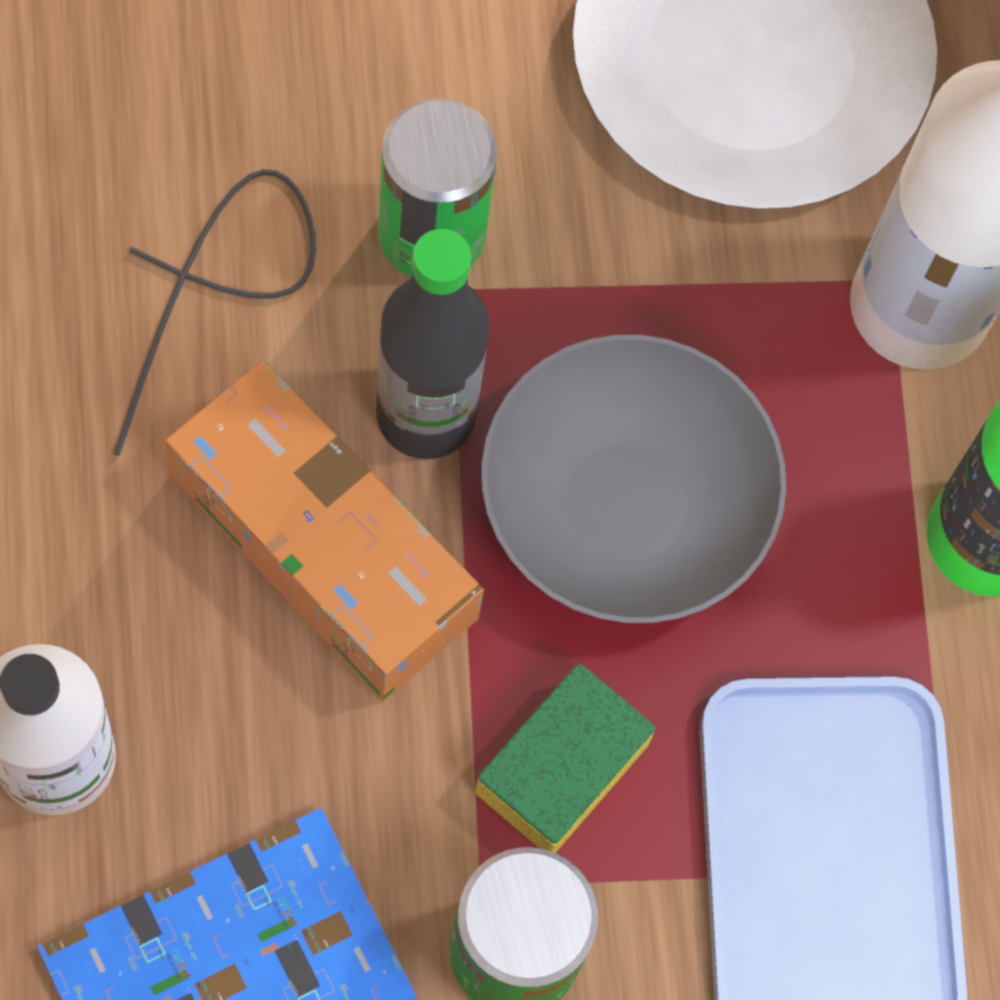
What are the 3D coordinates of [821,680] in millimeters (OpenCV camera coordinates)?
(186, 105, 1648)

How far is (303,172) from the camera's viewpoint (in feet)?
5.746

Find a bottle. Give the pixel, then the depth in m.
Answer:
(52,731), 1.493 m

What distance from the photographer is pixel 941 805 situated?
1630 mm

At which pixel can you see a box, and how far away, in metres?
(323, 530), 1.613 metres

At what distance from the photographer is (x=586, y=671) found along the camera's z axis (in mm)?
1618

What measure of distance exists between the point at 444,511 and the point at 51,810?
0.948 feet

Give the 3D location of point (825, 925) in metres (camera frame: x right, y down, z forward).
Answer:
(0.185, 0.241, 1.615)

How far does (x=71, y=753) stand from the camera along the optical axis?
150.7 centimetres

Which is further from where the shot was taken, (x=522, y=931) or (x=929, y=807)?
(x=929, y=807)

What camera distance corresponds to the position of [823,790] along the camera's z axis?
164.0cm

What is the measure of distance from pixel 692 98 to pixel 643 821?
1.515 feet

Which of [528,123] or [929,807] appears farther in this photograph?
[528,123]

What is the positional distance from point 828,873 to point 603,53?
20.78 inches

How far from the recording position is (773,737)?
164.9 centimetres

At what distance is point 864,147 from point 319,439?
399 mm

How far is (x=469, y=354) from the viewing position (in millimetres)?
1563

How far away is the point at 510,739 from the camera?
1.603 m

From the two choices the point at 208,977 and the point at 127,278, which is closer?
the point at 208,977
